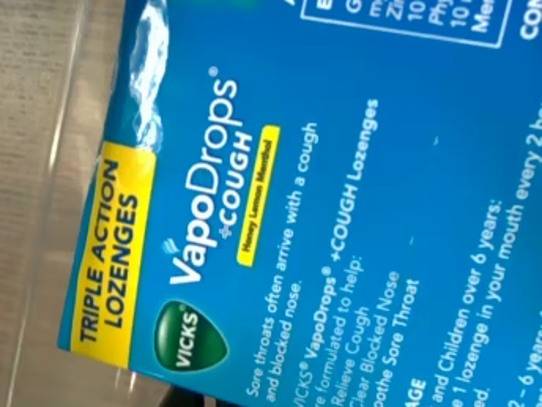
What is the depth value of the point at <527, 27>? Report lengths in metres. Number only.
0.063

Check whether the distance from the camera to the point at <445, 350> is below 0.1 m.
Yes.

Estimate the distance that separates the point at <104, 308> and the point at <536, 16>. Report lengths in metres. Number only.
0.067

